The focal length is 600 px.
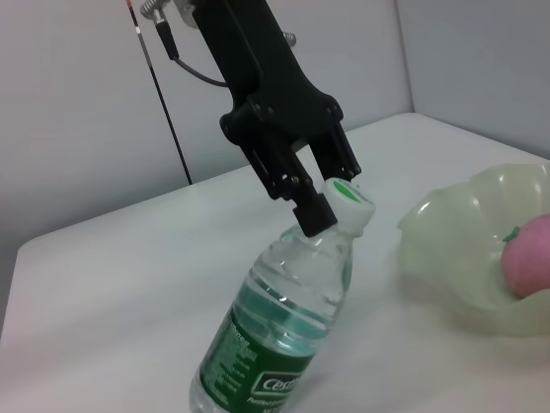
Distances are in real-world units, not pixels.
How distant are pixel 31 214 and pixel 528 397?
687mm

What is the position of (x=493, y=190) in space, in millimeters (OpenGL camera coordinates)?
(194, 14, -531)

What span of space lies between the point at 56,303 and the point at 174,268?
12.5 centimetres

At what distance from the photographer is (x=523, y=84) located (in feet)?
2.212

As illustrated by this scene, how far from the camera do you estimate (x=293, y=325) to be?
13.25 inches

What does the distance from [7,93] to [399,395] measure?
24.64 inches

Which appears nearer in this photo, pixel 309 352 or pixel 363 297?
pixel 309 352

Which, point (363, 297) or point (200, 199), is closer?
point (363, 297)

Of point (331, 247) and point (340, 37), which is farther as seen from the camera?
point (340, 37)

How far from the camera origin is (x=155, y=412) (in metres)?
0.442

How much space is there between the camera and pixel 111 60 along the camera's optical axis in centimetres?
80.3

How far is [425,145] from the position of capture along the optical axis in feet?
2.596

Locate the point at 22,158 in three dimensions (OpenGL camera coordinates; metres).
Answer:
(-0.334, 0.063, -0.807)

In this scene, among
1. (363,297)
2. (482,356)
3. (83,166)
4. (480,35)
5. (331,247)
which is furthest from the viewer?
(83,166)

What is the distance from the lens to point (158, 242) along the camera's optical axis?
714mm

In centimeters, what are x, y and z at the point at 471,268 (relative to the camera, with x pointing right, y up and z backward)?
(16.5, -5.2, -49.9)

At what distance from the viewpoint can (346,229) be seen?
341 millimetres

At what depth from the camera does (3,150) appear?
31.33 inches

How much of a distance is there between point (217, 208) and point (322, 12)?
0.324m

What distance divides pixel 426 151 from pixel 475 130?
0.081 metres

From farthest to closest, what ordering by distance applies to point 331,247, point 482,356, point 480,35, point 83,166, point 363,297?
point 83,166 > point 480,35 > point 363,297 > point 482,356 > point 331,247

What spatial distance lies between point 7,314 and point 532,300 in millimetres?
522

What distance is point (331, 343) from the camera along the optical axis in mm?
463
